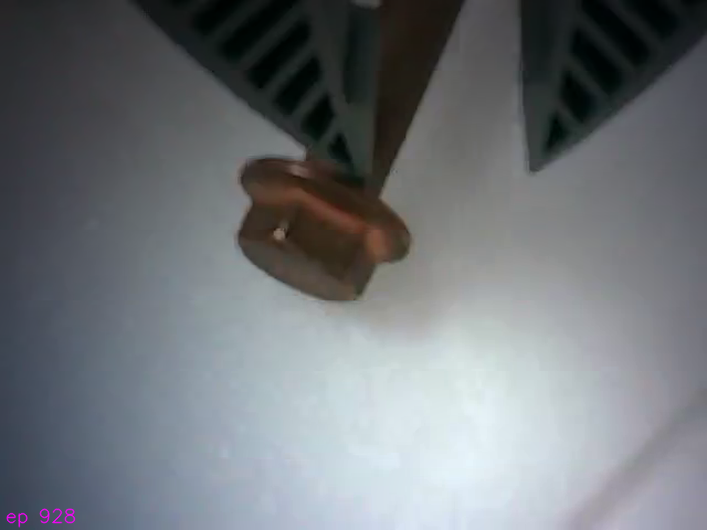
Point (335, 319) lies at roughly 6 in from the camera.
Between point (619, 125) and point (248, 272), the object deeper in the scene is point (248, 272).
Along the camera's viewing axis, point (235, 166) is 6 in out.
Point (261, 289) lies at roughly 6 in from the camera.
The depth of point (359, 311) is 6 in.
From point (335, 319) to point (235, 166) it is 2 in.
